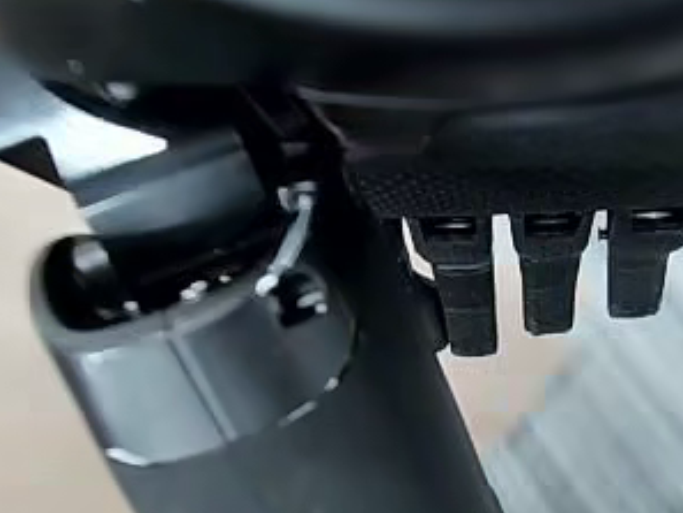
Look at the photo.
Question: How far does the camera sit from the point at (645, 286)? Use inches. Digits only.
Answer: 5.1

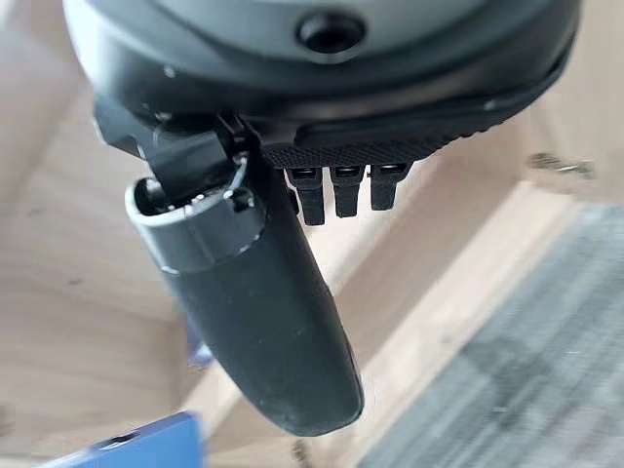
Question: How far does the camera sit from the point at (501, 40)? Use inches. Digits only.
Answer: 1.6

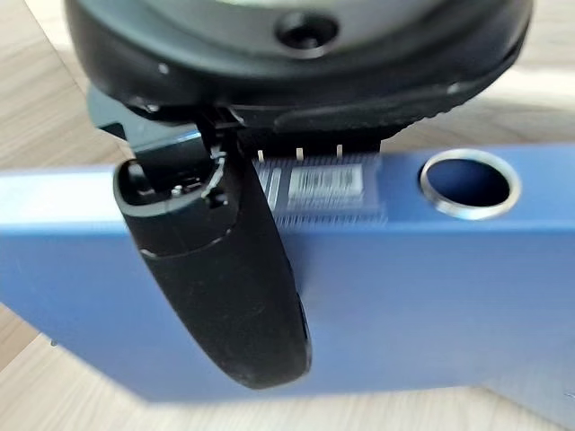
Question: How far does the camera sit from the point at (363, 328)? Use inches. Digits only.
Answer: 4.6

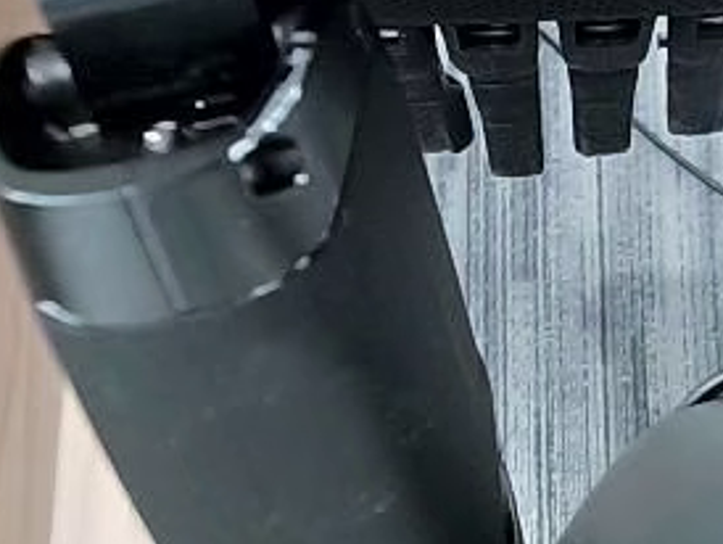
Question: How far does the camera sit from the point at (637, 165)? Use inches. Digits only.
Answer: 22.4

